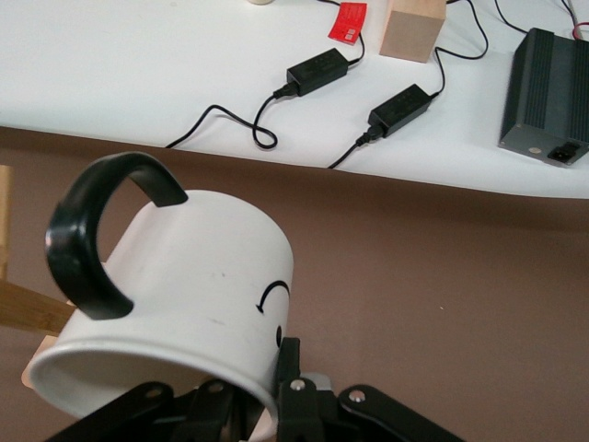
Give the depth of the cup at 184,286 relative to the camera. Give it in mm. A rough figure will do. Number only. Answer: 123
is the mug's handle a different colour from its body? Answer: yes, the handle is black and the body is white.
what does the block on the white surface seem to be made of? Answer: wood
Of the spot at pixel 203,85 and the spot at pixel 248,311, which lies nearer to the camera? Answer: spot at pixel 248,311
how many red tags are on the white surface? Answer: just one
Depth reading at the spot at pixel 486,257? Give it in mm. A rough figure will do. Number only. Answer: 516
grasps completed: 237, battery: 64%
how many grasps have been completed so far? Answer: 237 grasps
